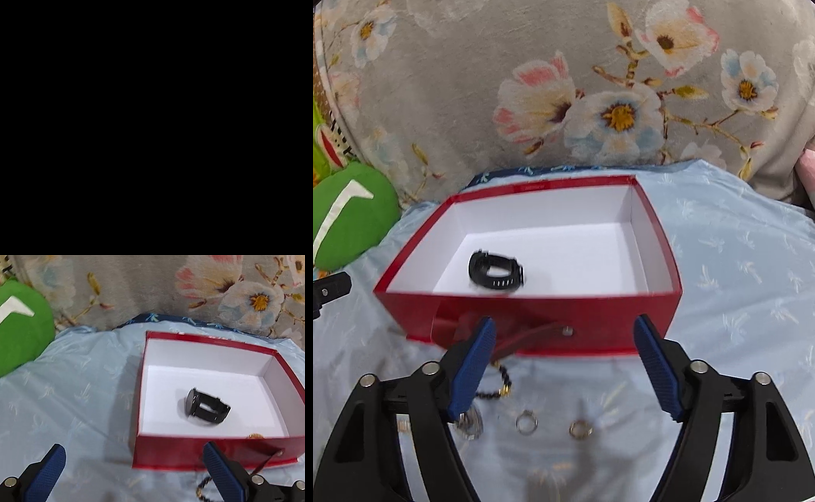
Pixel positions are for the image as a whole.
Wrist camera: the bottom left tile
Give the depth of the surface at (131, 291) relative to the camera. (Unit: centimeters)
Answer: 44.7 cm
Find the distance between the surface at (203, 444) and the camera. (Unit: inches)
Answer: 7.3 in
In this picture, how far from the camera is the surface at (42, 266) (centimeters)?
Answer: 36.2 cm
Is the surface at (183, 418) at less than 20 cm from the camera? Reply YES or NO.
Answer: NO
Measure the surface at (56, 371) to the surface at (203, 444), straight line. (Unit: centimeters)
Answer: 35.6 cm
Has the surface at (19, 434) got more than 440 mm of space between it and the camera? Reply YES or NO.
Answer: NO
